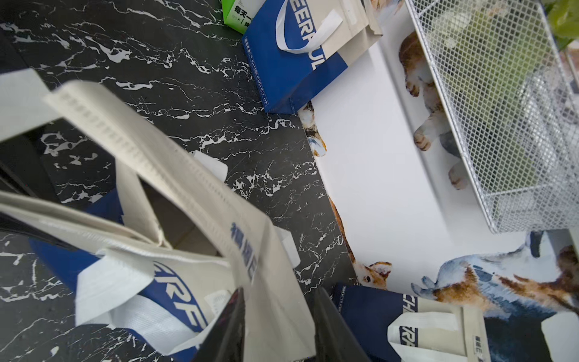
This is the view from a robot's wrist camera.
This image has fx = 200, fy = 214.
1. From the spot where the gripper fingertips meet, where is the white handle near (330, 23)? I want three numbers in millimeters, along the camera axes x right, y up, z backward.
(88, 318, -266)
